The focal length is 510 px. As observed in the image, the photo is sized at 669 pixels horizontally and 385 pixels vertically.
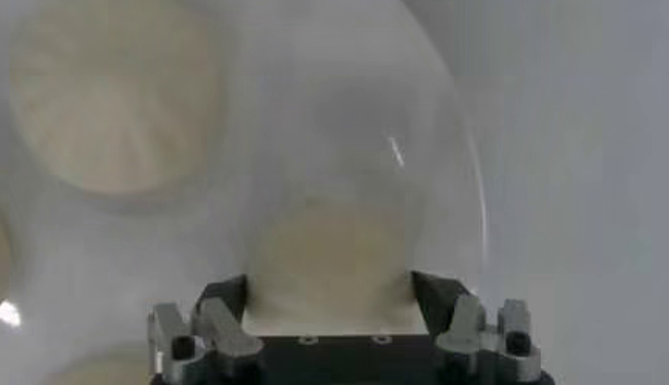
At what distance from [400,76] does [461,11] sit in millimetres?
60

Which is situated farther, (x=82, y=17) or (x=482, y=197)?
(x=482, y=197)

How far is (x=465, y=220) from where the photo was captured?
0.274 meters

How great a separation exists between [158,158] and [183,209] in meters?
0.027

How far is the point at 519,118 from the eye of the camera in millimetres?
293

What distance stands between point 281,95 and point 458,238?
119mm

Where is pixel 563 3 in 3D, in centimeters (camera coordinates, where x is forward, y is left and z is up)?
(29.5, -13.2, 10.9)

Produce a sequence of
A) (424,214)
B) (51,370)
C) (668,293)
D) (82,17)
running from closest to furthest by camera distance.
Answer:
(82,17) < (51,370) < (424,214) < (668,293)

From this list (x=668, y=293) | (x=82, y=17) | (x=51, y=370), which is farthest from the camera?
(x=668, y=293)

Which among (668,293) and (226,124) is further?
(668,293)

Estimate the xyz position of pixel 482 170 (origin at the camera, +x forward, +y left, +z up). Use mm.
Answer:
(286, -81, 12)

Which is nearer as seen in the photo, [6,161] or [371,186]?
[6,161]

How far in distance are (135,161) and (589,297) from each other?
275 millimetres

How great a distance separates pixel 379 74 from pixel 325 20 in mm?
36

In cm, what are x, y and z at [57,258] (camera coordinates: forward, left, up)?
(21.9, 12.1, -2.9)

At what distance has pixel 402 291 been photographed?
23.5 cm

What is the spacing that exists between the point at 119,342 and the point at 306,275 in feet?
0.321

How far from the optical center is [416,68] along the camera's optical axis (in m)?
0.250

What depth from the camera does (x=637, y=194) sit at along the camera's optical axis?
0.329 m

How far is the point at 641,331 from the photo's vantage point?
341 millimetres

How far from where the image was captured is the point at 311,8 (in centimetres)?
22.9

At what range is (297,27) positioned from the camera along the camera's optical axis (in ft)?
0.752

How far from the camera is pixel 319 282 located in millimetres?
232
